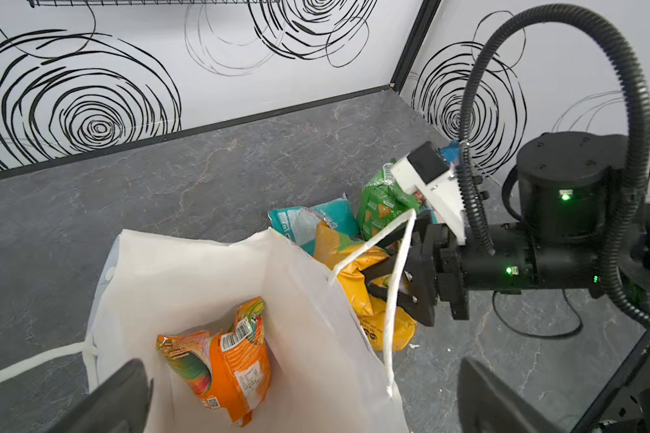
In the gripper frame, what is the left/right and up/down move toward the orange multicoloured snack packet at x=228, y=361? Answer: left 7.5 centimetres and down 21.0 centimetres
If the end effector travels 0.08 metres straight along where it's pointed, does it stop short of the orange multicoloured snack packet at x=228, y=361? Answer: yes
